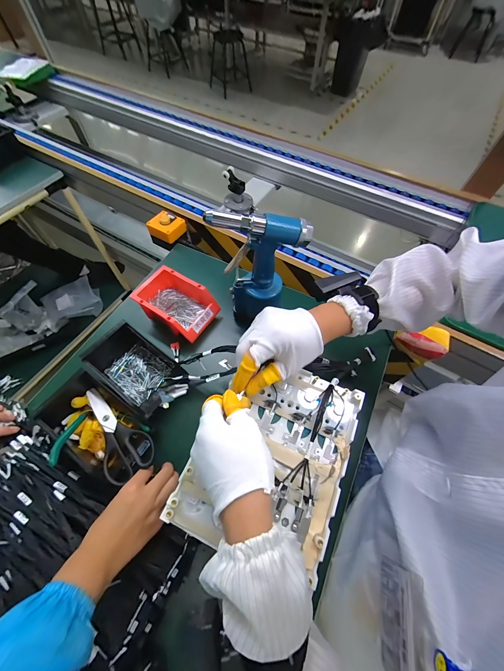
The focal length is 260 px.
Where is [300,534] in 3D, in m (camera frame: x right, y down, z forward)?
(0.054, 0.222, 0.286)

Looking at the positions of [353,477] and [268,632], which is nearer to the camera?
[268,632]

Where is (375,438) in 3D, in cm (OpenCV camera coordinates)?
(22.9, 19.1, 47.6)

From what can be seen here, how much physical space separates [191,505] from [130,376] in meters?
0.310

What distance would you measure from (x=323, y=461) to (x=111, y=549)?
0.283 meters

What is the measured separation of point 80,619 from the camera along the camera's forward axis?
10.14 inches

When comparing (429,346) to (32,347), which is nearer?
(429,346)

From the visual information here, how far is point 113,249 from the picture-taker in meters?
1.265

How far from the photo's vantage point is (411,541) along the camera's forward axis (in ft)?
0.949

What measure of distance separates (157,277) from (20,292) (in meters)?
1.043

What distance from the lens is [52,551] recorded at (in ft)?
1.190

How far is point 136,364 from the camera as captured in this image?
53.8 centimetres

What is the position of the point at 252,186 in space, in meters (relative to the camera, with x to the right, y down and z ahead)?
(0.003, -0.666, 1.145)

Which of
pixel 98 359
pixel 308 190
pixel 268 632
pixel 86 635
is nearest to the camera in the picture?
pixel 268 632

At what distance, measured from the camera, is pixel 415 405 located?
40.3 centimetres

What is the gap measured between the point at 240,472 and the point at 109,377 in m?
0.404

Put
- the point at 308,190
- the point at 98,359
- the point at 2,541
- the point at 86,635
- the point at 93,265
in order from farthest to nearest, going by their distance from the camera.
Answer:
the point at 93,265 > the point at 308,190 > the point at 98,359 > the point at 2,541 > the point at 86,635

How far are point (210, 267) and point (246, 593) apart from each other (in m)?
0.685

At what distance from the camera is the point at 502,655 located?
0.190 meters

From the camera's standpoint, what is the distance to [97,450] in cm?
44.6

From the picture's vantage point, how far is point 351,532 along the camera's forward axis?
1.344ft

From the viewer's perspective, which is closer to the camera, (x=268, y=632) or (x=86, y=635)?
(x=268, y=632)

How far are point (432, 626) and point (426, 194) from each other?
3.368ft
